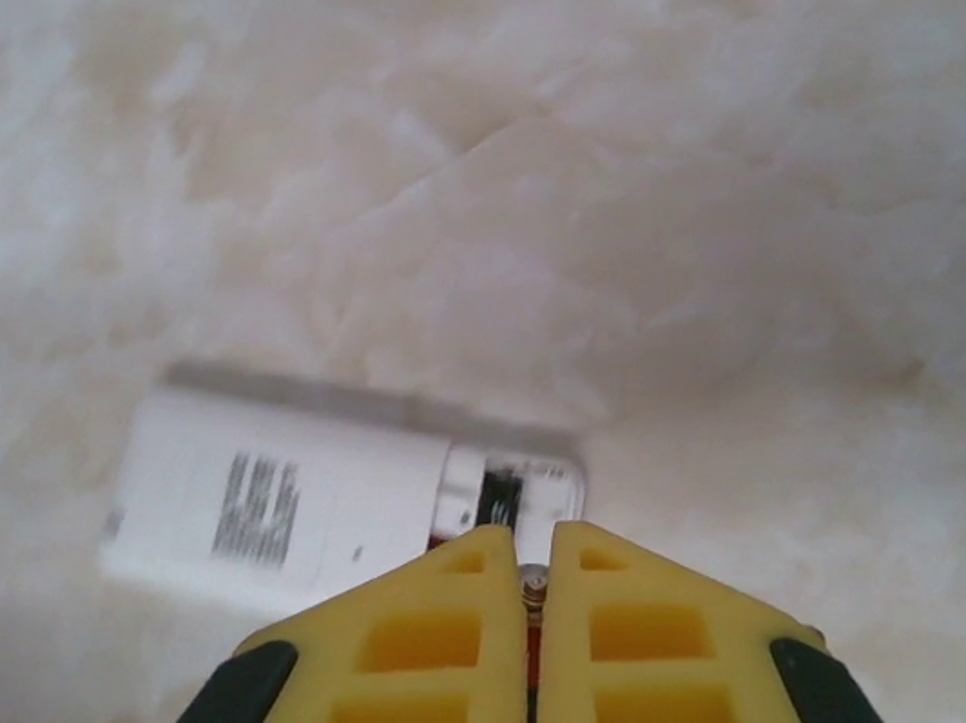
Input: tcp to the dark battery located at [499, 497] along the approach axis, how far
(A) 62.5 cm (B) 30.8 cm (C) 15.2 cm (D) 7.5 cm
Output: (D)
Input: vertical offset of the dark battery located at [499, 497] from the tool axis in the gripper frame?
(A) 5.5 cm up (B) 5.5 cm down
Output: (B)
